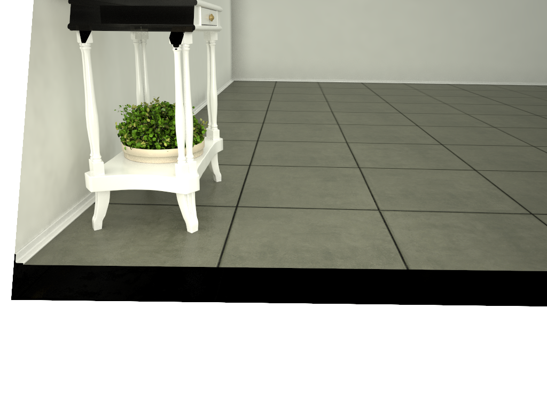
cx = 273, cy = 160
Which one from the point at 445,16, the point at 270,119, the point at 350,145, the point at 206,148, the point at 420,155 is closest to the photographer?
the point at 206,148

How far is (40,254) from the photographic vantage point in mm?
1524

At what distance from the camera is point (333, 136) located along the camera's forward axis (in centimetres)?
325

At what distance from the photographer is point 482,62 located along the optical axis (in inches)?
258

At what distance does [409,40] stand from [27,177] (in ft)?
19.4

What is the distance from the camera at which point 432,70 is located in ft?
21.7

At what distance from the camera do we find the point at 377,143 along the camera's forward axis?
10.1 ft

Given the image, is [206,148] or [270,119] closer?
[206,148]

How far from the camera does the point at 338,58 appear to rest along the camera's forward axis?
662cm

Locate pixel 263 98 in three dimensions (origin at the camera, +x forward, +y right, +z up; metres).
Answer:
(5.01, -0.11, 0.66)

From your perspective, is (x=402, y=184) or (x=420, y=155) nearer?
(x=402, y=184)

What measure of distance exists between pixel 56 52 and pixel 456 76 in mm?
6006

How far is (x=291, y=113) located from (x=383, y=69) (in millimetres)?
2982

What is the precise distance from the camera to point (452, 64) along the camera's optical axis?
6.58m

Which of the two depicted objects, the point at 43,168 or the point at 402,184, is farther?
the point at 402,184

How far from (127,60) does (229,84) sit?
12.6ft

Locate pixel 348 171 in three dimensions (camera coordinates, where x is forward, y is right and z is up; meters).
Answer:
(2.46, 0.39, -0.06)

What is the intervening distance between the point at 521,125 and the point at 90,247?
3.41m

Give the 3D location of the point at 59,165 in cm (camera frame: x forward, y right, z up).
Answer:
(173, -79, -2)

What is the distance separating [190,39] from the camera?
1550 millimetres

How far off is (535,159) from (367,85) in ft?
12.2

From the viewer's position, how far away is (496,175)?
2411mm

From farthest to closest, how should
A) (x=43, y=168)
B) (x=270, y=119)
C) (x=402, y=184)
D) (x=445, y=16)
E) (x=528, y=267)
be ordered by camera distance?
(x=445, y=16), (x=270, y=119), (x=402, y=184), (x=43, y=168), (x=528, y=267)
